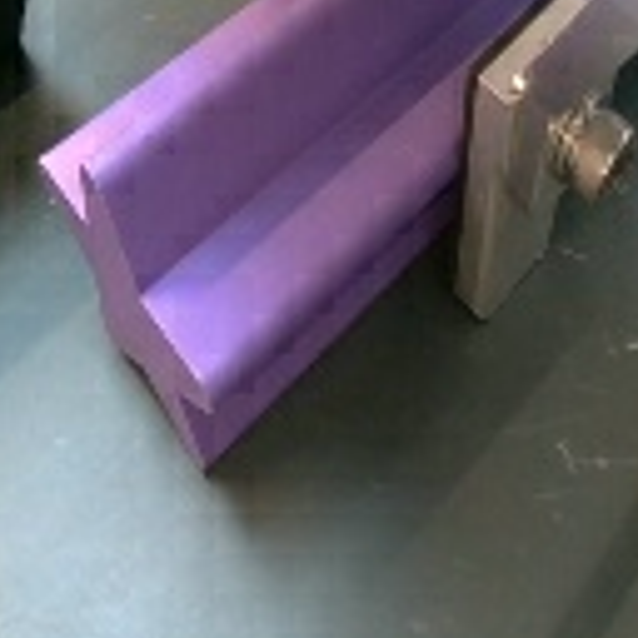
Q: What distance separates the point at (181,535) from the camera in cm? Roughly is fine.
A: Around 12 cm.
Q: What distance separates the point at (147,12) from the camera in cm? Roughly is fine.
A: Around 18 cm.
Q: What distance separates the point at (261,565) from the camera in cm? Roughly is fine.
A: Around 12 cm.
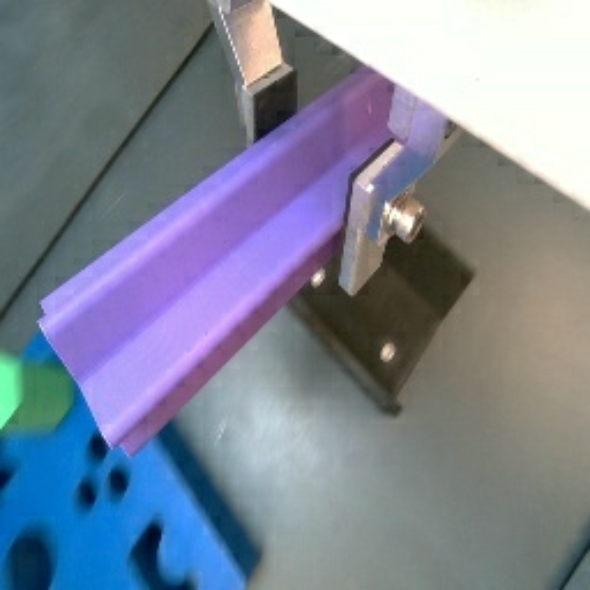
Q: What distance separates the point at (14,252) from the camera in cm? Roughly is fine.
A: Around 36 cm.
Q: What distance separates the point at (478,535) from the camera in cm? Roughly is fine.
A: Around 27 cm.
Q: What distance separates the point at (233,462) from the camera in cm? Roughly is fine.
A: Around 31 cm.
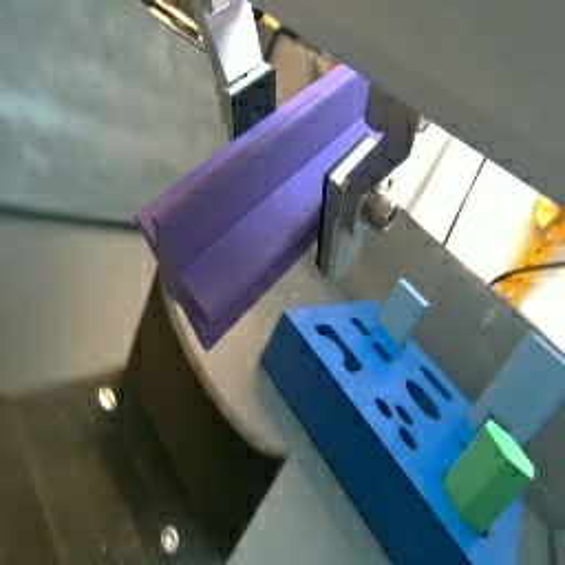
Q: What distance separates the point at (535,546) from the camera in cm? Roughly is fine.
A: Around 40 cm.
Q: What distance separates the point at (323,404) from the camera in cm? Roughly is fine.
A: Around 30 cm.
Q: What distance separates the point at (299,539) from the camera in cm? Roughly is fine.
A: Around 23 cm.
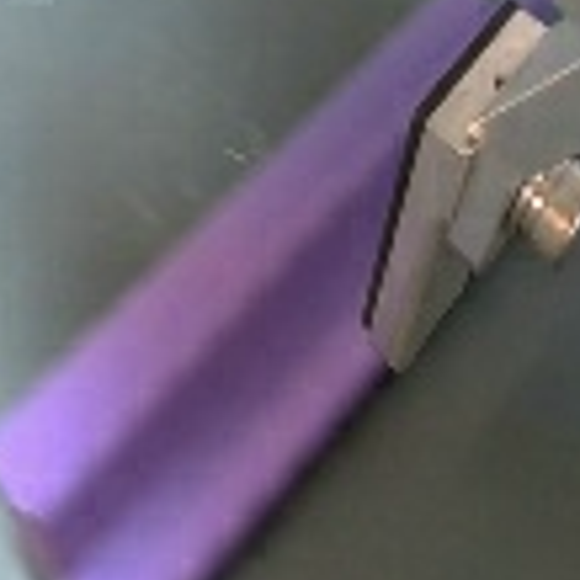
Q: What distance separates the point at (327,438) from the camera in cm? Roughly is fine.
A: Around 17 cm.
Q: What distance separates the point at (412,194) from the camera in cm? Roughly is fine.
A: Around 13 cm.
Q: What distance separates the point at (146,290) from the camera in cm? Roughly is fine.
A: Around 17 cm.
